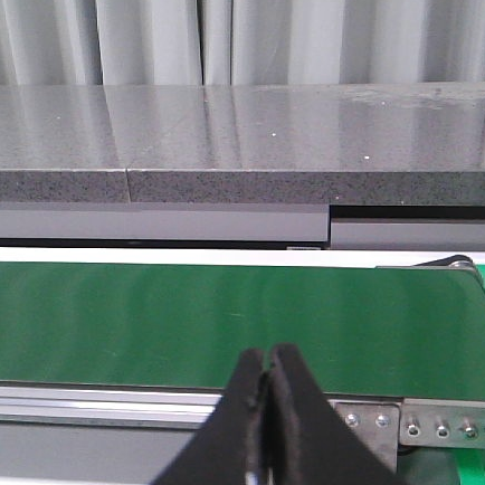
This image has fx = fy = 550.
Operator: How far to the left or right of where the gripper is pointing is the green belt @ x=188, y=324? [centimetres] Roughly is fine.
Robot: Left by 5 centimetres
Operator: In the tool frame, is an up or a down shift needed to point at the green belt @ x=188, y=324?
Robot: Down
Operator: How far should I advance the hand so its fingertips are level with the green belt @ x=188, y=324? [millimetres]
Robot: 222 millimetres
